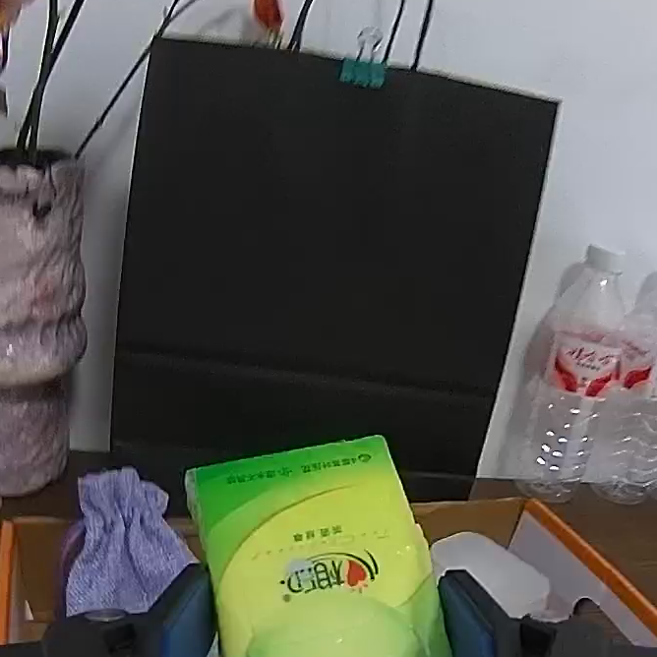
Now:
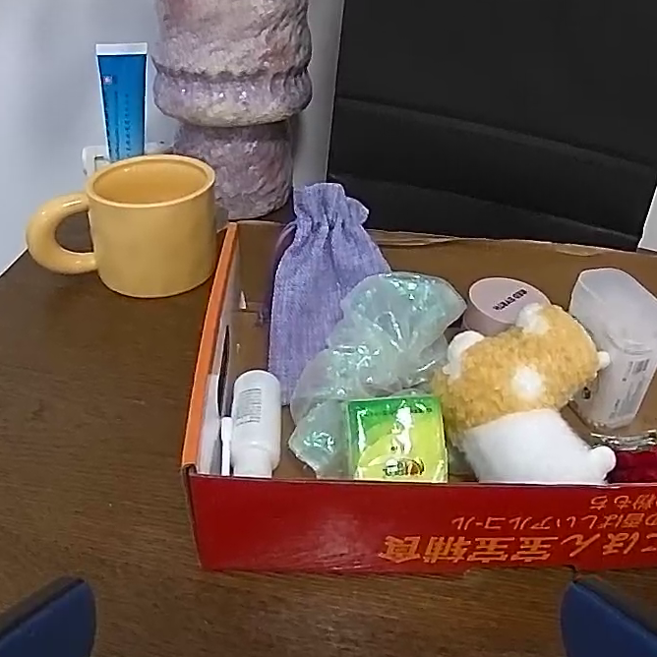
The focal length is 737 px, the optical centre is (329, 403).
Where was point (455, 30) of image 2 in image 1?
[256, 262]
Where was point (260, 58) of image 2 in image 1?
[28, 304]
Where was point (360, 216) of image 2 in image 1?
[160, 506]
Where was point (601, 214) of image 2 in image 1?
[430, 458]
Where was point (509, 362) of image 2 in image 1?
out of view
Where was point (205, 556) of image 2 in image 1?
out of view
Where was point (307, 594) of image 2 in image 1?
out of view
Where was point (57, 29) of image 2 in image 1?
out of view
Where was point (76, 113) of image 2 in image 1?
out of view
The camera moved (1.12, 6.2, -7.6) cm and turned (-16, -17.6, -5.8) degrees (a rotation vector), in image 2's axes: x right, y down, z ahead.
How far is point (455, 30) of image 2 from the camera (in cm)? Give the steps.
Same point in image 1: (256, 262)
Lens distortion: too large to triangulate
Depth ≈ 47.0 cm
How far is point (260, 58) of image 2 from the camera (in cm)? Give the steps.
Same point in image 1: (28, 304)
Lens distortion: too large to triangulate
Depth ≈ 52.0 cm
